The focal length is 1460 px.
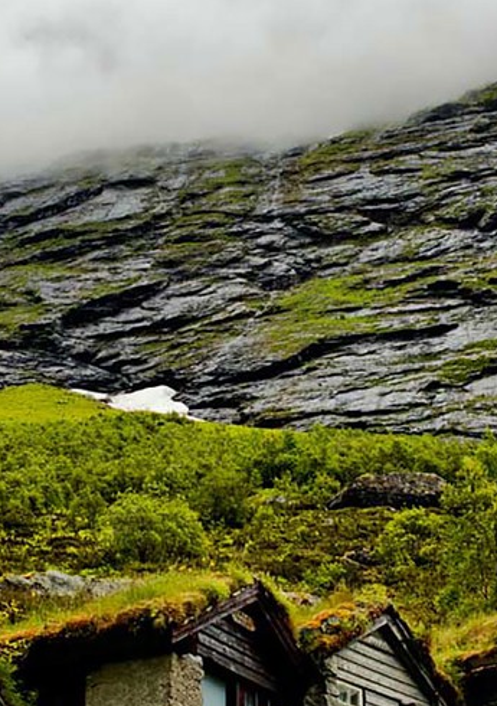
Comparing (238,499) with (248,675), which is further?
(238,499)

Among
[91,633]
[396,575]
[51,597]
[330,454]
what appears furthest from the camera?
[330,454]

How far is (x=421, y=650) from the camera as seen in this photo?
92.2 feet

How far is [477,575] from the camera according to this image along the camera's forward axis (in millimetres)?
40717

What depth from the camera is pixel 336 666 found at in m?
26.6

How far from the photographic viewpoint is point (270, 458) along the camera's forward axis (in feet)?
249

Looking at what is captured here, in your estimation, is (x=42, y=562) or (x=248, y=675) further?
(x=42, y=562)

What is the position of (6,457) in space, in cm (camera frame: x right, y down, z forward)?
(-1263, 548, 7654)

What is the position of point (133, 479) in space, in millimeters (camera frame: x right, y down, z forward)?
(-5377, 5907, 68377)

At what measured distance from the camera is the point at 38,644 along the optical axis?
79.7 feet

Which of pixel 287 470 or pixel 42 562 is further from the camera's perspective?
pixel 287 470

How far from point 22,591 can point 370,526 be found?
23.0m

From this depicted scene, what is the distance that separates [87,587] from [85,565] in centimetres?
961

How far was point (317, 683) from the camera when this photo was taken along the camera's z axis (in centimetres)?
2653

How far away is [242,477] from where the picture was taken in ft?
229

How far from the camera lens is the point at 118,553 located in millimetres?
47483

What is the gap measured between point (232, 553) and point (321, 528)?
7.91m

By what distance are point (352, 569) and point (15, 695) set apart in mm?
27416

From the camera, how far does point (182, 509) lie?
49772 millimetres

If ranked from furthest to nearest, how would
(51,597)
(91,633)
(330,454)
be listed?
(330,454)
(51,597)
(91,633)

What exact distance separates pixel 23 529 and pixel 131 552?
10.1 m

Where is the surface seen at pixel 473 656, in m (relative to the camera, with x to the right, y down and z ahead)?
(4.43, 5.99, 28.77)

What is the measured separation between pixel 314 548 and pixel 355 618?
89.4ft
